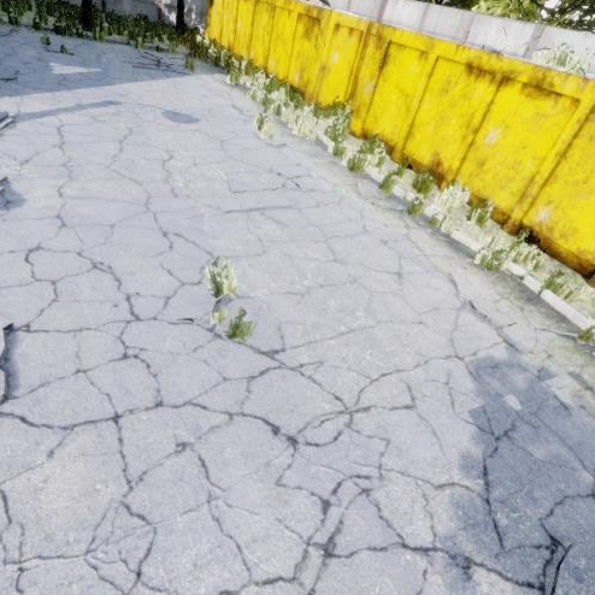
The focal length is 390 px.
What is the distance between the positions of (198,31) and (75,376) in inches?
957

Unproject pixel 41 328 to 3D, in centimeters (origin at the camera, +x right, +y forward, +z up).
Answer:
(-223, 328, -27)

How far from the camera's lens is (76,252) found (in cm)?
423

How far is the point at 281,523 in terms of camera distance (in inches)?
96.6

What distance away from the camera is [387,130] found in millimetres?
10332

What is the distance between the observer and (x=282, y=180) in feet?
24.3

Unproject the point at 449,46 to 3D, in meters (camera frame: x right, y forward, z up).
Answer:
(3.19, 8.48, 5.26)

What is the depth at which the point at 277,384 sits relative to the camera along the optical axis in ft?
11.1

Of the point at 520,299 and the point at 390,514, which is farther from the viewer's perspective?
the point at 520,299

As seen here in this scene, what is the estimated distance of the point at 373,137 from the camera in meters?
9.87

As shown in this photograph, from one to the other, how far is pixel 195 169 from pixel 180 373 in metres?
4.73

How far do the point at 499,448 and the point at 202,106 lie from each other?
10.4 meters

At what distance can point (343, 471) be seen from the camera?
9.37 ft

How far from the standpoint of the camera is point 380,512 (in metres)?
2.67

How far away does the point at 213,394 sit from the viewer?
3140 millimetres

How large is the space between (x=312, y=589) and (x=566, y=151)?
770 centimetres

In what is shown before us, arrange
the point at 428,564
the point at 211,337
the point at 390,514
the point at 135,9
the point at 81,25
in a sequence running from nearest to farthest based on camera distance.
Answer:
1. the point at 428,564
2. the point at 390,514
3. the point at 211,337
4. the point at 81,25
5. the point at 135,9

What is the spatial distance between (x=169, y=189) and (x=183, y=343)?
337 centimetres

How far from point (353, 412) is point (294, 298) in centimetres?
160

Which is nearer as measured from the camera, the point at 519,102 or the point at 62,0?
the point at 519,102

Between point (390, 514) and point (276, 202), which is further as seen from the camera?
point (276, 202)

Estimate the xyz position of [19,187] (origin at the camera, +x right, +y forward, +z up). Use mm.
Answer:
(-3669, 5047, 1440)

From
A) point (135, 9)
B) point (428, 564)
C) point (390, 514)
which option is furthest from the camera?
point (135, 9)
